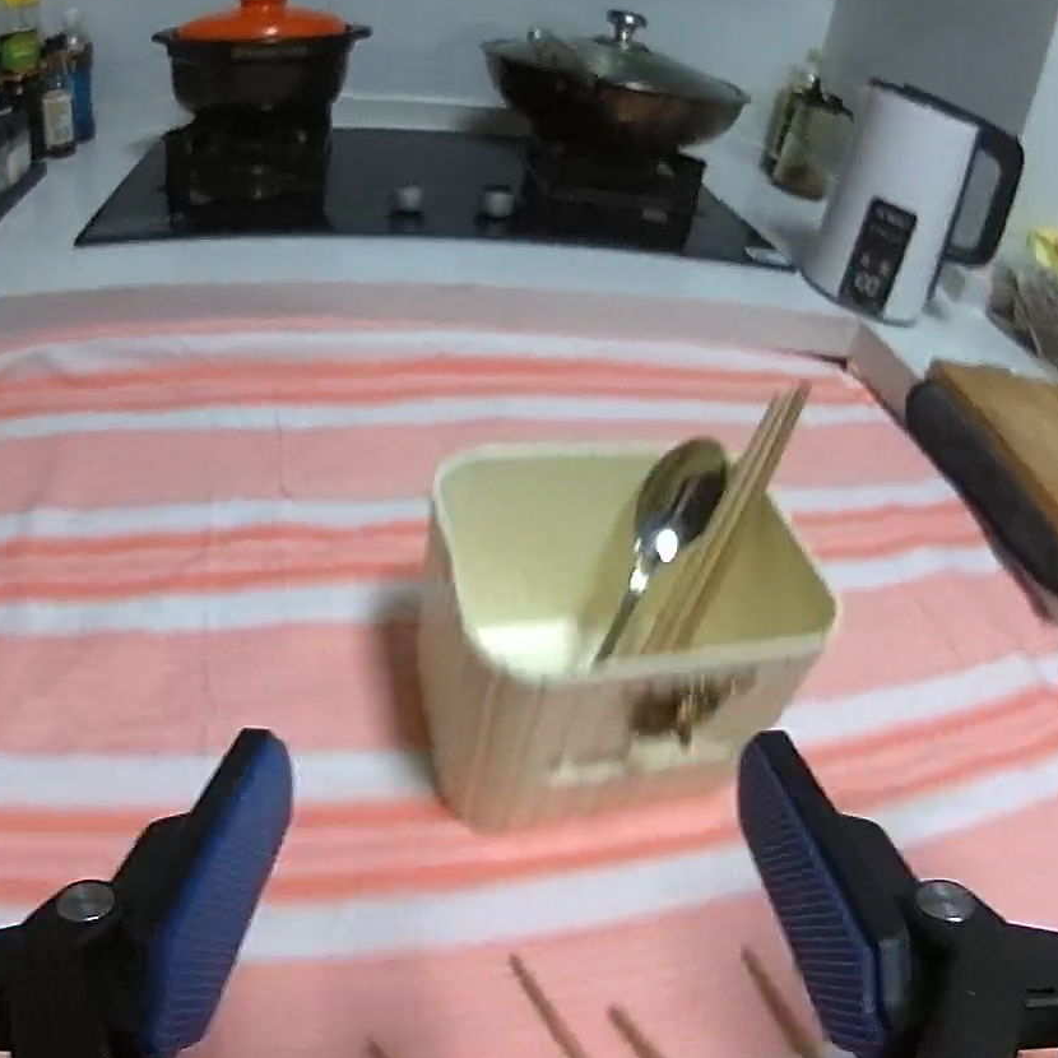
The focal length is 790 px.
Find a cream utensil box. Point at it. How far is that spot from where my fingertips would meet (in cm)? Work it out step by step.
Where the fingertips would meet: at (507, 744), depth: about 13.1 cm
Cream utensil box: at (620, 677), depth: about 28.3 cm
Ahead = object depth - fingertip depth = 28.3 - 13.1 = 15.2 cm
Right of the fingertips: about 4.1 cm
Down from the fingertips: about 1.6 cm
Distance = sqrt(ahead^2 + right^2 + down^2) = sqrt(15.2^2 + 4.1^2 + 1.6^2) = 15.8 cm
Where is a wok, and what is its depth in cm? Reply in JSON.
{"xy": [620, 91], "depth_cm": 71.8}
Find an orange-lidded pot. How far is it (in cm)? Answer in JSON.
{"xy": [260, 66], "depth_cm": 69.2}
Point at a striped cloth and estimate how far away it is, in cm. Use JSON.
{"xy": [108, 615], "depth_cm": 40.7}
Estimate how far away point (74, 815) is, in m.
0.318
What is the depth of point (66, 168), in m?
0.822
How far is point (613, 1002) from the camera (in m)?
0.299
